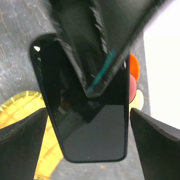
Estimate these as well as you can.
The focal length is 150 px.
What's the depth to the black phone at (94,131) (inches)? 5.8in
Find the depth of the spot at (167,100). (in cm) 65.5cm
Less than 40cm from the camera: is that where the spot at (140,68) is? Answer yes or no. no
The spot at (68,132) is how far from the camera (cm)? 14.8cm
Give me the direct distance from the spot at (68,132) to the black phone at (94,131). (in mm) 27mm
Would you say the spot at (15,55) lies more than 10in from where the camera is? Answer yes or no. yes
